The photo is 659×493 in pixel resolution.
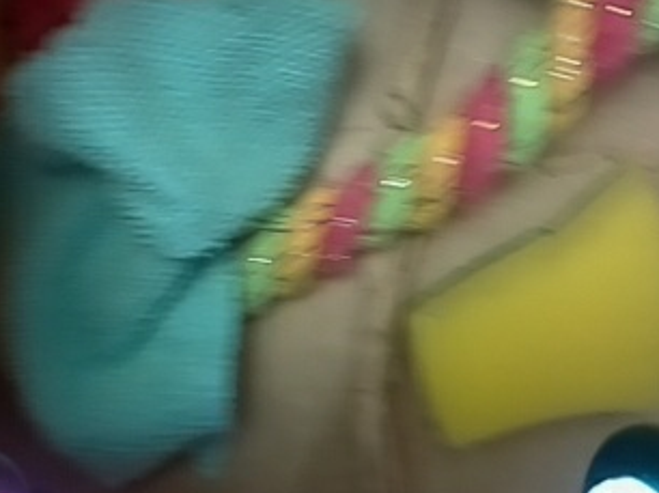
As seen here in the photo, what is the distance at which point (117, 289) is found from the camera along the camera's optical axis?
14.3cm

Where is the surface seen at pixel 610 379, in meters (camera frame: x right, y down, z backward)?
(0.053, 0.025, -0.135)

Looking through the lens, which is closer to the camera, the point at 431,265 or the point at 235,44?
the point at 235,44

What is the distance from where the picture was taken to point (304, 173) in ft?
0.51

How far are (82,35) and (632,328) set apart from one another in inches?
4.33

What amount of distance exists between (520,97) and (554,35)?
13mm

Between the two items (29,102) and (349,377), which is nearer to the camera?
(29,102)

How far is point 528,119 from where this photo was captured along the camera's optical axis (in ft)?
0.44

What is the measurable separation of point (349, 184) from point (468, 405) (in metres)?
0.05

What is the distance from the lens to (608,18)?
5.03 inches

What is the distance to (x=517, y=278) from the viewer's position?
0.14m

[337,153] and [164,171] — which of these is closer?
[164,171]

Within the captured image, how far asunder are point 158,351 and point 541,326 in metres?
0.08

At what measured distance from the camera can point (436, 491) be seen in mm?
161

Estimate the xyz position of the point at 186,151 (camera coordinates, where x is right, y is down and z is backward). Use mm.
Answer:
(-25, -17, -125)

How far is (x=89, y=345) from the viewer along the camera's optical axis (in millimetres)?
144

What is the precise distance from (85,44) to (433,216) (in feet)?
0.24

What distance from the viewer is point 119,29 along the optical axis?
114mm

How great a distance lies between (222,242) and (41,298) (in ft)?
0.14

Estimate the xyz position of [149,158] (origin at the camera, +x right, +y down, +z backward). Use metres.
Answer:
(-0.031, -0.015, -0.121)

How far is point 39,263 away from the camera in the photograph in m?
0.14
